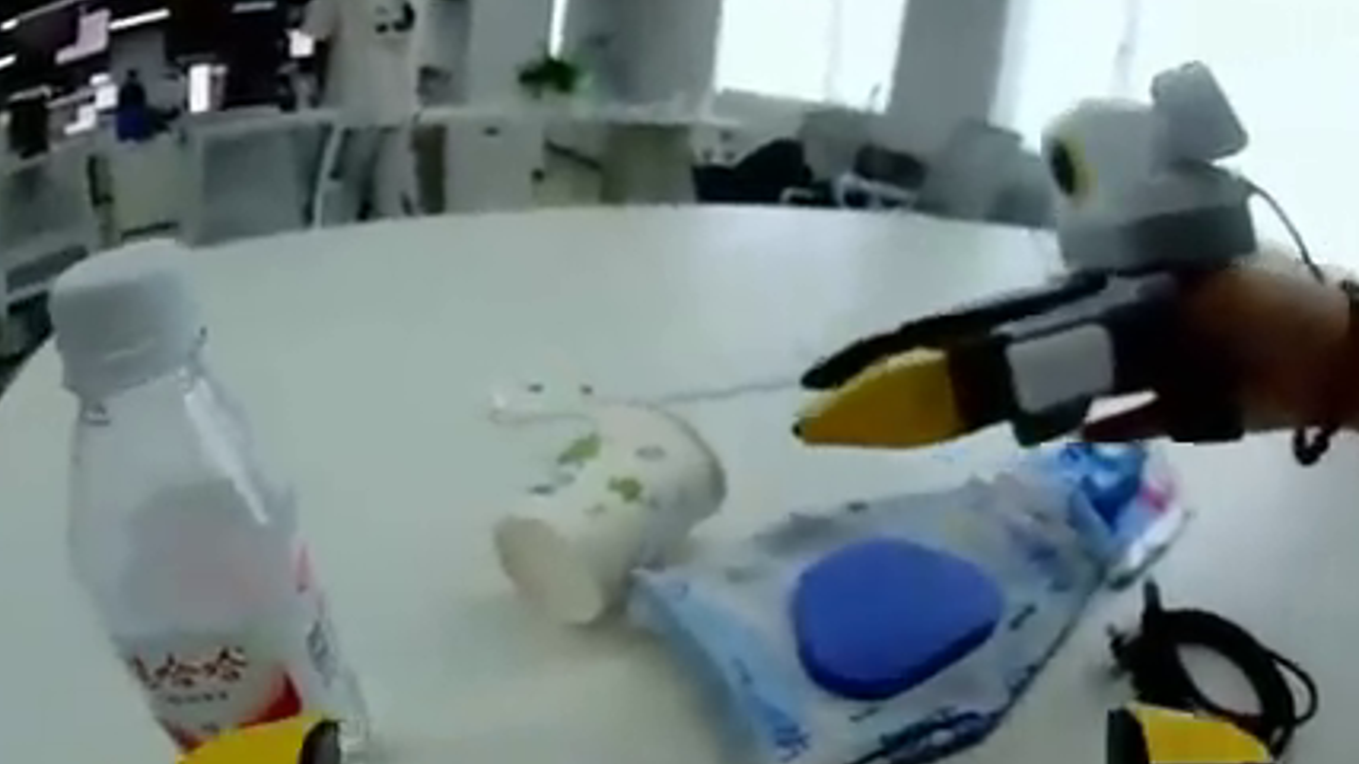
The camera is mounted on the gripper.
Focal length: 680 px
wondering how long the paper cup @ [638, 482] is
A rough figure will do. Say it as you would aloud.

Ninety-eight millimetres

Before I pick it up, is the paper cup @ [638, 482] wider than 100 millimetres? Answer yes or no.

No

